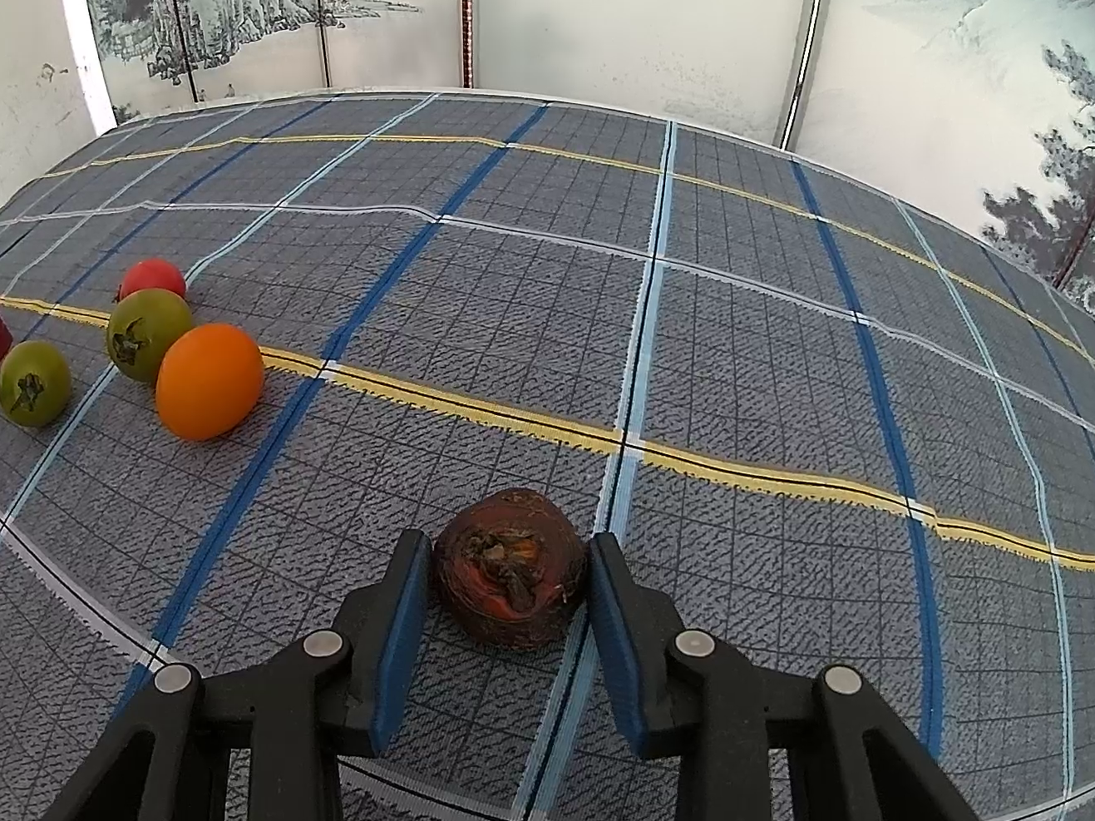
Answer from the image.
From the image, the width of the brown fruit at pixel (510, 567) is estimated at 35 mm.
